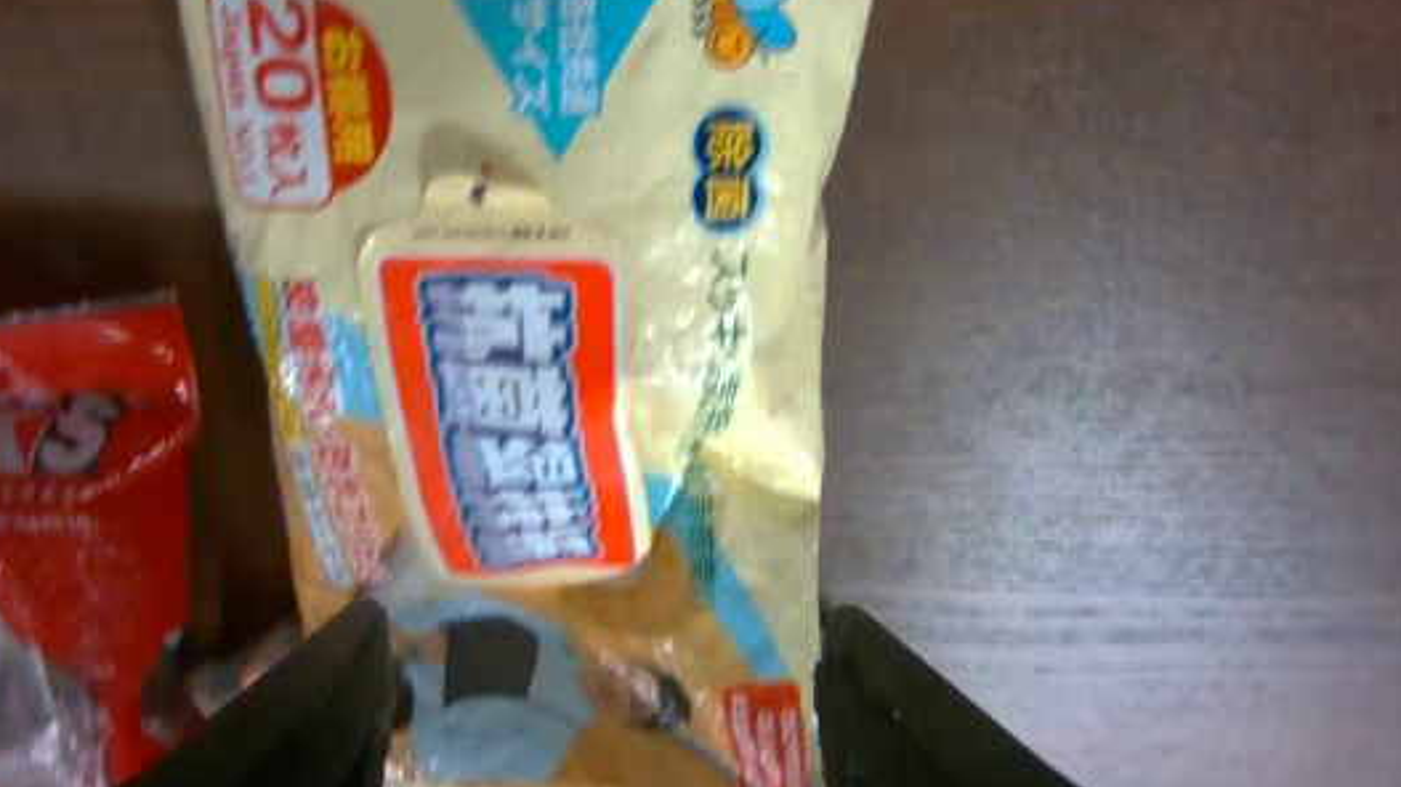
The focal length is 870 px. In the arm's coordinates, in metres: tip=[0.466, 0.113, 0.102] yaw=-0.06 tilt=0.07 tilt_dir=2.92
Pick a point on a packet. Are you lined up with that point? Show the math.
Packet: pixel (554, 312)
Where the gripper would land: (626, 389)
Error right in the picture ≈ -0.012 m
Error up in the picture ≈ 0.014 m
Picture right, in the arm's axes = (cos(yaw), sin(yaw)) = (cos(-0.06), sin(-0.06)) = (0.998, -0.060)
Picture up, in the arm's axes = (-sin(yaw), cos(yaw)) = (0.060, 0.998)
Move = error right * picture right + error up * picture up = -0.012 * (0.998, -0.060) + 0.014 * (0.060, 0.998) = (-0.011, 0.015) m
New position = tip + move = (0.466, 0.113) + (-0.011, 0.015) = (0.455, 0.128) m
Distance to move = sqrt((-0.011)^2 + 0.015^2) = 0.019 m
Lined up (within 0.02 m)? 0.019 < 0.02, so yes
